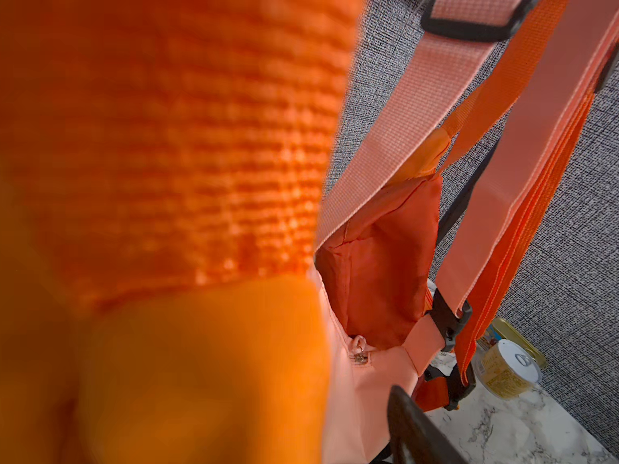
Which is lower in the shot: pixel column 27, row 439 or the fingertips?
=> pixel column 27, row 439
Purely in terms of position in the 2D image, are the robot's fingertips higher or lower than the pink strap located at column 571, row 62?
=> lower
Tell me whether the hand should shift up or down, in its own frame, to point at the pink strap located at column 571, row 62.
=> up
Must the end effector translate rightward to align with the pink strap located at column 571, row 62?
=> yep
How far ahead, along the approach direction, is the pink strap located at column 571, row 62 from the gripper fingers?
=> ~4.6 in
